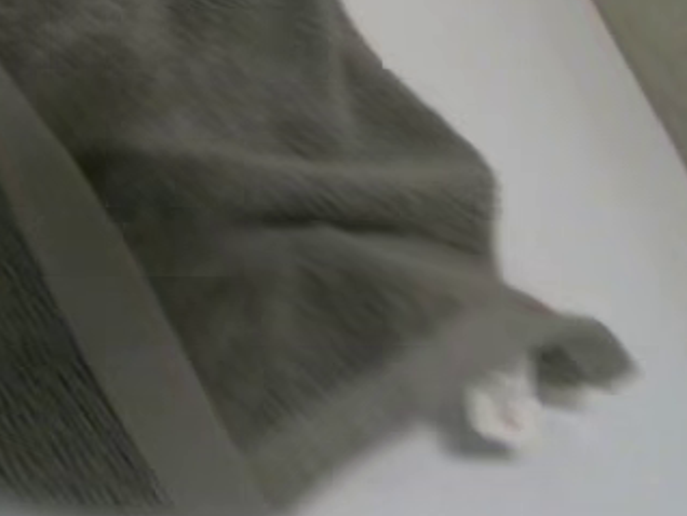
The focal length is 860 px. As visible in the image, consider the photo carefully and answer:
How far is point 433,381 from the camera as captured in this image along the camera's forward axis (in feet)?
0.93

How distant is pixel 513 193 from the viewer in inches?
19.25

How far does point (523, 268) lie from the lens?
17.67 inches

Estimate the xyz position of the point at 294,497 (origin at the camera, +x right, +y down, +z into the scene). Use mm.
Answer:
(-15, 70, 258)

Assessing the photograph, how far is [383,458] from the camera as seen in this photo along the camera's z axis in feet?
0.97

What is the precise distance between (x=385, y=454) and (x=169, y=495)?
0.309 ft

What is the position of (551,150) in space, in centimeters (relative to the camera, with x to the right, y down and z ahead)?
(13.2, -7.0, 56.3)

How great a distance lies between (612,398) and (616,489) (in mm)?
54

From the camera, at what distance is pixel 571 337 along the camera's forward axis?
1.119 ft

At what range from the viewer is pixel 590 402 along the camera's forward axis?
0.42 meters

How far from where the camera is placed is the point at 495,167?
49.0 cm

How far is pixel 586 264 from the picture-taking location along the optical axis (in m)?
0.51

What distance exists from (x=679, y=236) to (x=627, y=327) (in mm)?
173

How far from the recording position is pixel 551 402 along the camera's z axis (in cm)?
39.4

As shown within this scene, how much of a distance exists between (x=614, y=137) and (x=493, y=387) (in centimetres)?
39.7

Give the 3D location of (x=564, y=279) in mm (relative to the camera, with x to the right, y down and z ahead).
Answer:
(116, 10, 475)
